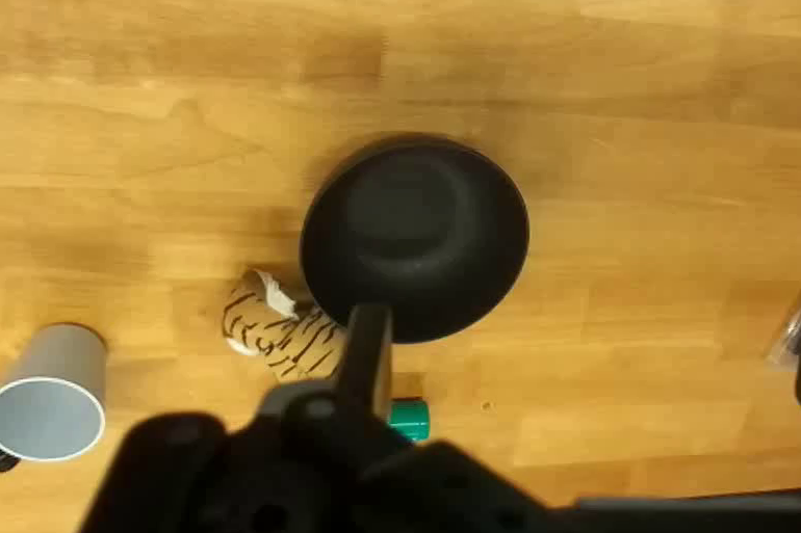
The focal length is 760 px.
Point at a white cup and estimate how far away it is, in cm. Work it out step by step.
Location: (51, 402)
Edges: (39, 461), (44, 327)
Apparent size = sqrt((44 - 39)**2 + (461 - 327)**2) = 134 px
True size ~ 10.1 cm
Depth = focal length * true size / apparent size = 760 * 10.1 / 134 = 57.3 cm
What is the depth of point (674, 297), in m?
0.720
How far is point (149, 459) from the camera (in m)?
0.101
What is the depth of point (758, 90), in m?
0.634
